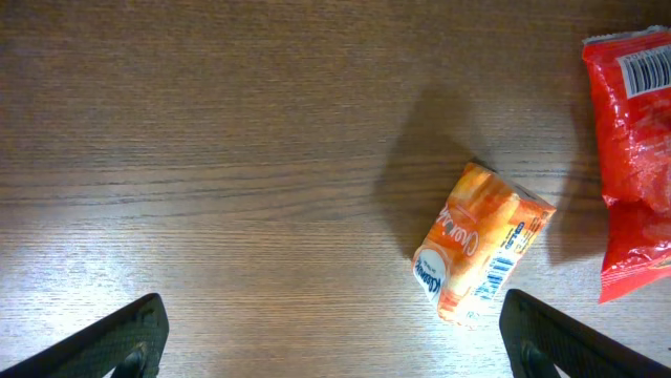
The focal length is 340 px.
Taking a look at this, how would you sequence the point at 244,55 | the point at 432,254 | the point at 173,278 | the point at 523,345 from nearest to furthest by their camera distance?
the point at 523,345 < the point at 244,55 < the point at 432,254 < the point at 173,278

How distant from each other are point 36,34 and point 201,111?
8.1 cm

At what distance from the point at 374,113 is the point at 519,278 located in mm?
154

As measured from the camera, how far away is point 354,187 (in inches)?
7.85

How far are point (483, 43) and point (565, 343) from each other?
15.4cm

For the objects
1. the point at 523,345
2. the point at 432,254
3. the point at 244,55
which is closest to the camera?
the point at 523,345

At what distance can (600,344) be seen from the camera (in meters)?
0.06

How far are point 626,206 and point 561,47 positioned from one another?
98 millimetres

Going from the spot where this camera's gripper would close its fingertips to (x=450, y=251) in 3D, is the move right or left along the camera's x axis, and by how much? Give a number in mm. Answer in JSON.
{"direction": "right", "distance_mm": 62}

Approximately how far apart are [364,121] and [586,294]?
0.678 feet

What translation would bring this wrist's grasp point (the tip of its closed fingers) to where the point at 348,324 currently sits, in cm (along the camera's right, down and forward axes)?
(0.9, 6.0, 14.0)

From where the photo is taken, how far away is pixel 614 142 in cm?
18.0

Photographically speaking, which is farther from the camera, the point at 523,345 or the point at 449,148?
the point at 449,148

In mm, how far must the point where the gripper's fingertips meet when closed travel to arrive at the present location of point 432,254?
112

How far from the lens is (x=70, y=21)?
160 mm

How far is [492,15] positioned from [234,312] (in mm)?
231

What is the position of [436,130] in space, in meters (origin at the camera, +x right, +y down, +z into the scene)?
(0.056, -0.033, 0.191)

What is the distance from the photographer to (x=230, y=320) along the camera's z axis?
0.23m

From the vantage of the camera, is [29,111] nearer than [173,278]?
Yes

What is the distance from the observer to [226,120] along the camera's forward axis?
7.11 inches

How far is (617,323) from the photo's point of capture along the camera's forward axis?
25.3 centimetres

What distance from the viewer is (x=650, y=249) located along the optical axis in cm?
19.2

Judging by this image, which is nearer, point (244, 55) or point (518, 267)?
point (244, 55)

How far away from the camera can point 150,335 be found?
8.7cm

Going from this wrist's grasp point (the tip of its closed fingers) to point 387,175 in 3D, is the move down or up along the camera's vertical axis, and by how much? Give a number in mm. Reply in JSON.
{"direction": "up", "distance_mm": 42}

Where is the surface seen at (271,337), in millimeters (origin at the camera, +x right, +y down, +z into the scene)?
(-45, 102, 234)

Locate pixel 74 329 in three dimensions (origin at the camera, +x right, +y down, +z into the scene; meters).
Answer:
(-0.171, 0.091, 0.220)
